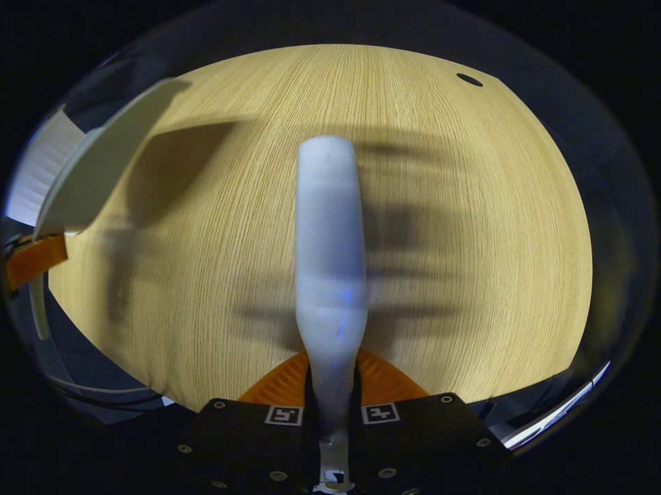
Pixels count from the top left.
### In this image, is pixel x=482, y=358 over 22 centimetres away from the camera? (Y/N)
N

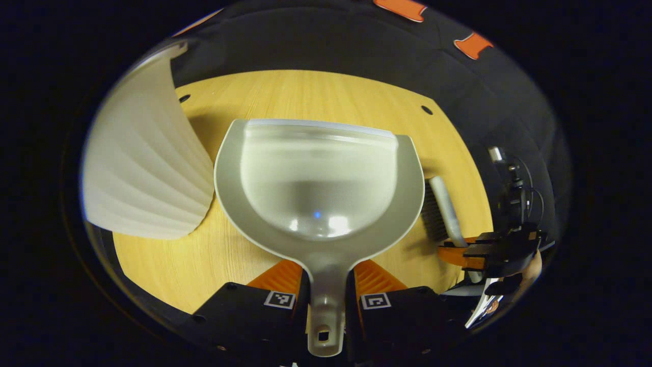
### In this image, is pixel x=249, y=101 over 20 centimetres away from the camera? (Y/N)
Y

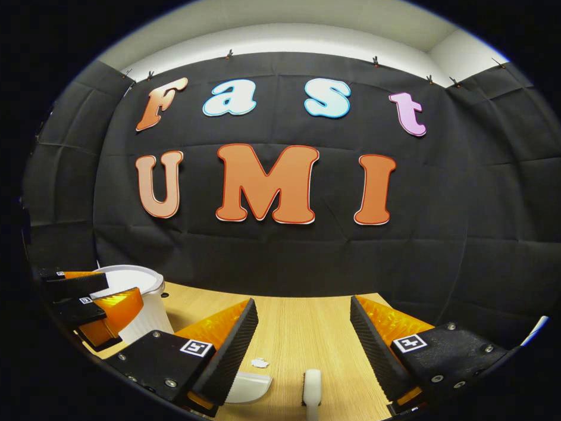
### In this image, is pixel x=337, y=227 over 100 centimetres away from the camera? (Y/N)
N

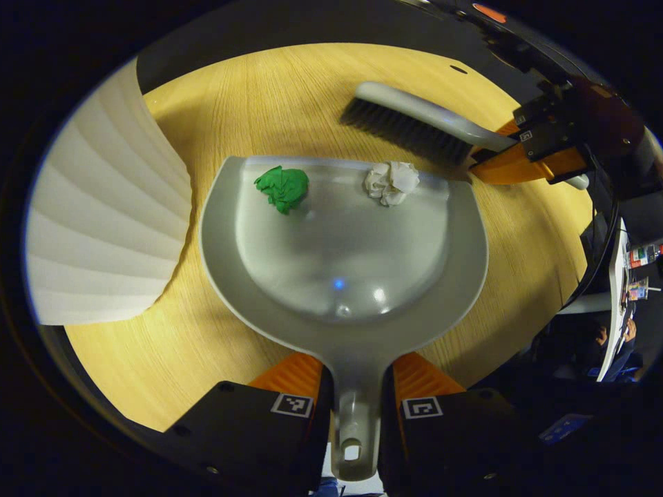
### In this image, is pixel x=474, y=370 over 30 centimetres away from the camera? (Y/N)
N

